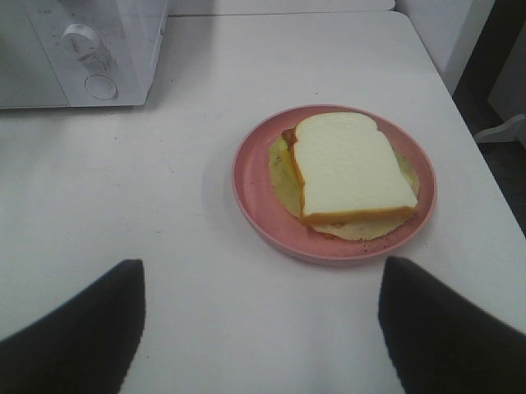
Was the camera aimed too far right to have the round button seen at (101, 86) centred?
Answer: yes
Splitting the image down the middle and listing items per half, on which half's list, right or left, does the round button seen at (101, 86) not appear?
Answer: right
